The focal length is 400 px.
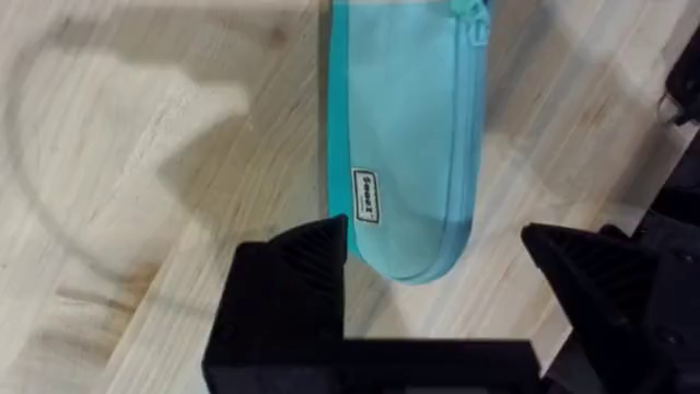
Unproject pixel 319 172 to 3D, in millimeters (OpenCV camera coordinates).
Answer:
(-18, -20, 273)

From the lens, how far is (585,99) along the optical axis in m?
0.326

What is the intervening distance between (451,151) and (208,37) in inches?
6.18

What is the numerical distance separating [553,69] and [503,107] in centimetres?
5.2

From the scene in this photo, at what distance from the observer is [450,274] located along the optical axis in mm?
326

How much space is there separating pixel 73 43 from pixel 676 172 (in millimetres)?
488

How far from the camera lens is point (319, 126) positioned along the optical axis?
0.266 meters

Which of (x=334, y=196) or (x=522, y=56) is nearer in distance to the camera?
(x=334, y=196)

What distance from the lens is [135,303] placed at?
0.256m

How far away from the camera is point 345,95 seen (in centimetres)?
24.2

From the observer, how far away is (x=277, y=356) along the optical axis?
0.099 m

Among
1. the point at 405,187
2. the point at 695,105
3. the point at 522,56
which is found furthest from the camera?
the point at 695,105

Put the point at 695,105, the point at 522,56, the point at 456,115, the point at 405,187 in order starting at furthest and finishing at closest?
the point at 695,105
the point at 522,56
the point at 405,187
the point at 456,115

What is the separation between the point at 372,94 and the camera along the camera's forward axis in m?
0.219

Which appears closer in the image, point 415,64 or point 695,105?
point 415,64

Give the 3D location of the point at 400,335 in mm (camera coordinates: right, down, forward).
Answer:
(44, 110, 327)

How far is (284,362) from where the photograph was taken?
9.6 cm

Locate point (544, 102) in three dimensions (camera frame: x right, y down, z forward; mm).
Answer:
(156, -78, 315)

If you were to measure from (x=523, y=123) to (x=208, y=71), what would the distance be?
0.771ft

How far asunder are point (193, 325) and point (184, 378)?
0.040 meters

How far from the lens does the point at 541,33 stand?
30.1 cm

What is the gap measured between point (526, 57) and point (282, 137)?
0.194 m

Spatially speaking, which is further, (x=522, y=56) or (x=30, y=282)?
(x=522, y=56)
